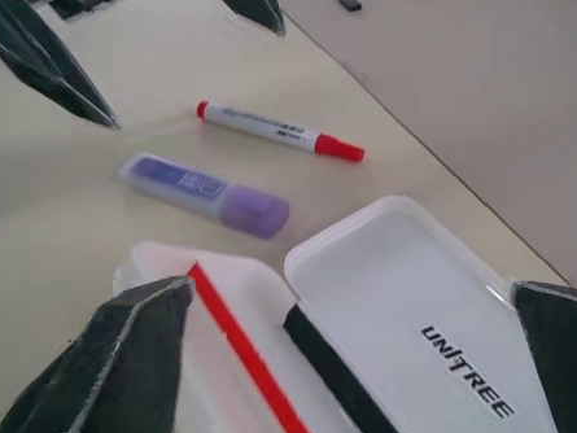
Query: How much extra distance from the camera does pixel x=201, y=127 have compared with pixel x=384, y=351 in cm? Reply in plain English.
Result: Relative to the camera, pixel x=201, y=127 is deeper than pixel x=384, y=351 by 13.4 centimetres.
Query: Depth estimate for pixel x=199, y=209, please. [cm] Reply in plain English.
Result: The camera is separated from pixel x=199, y=209 by 30.0 centimetres.
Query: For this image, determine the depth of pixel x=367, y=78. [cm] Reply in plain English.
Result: Along the camera's viewing axis, pixel x=367, y=78 is 39.8 centimetres out.
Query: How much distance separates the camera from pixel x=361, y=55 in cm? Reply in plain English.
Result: In camera coordinates, pixel x=361, y=55 has a depth of 42.4 centimetres.
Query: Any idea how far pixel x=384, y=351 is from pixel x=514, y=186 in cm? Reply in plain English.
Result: The straight-line distance between pixel x=384, y=351 and pixel x=514, y=186 is 14.6 centimetres.
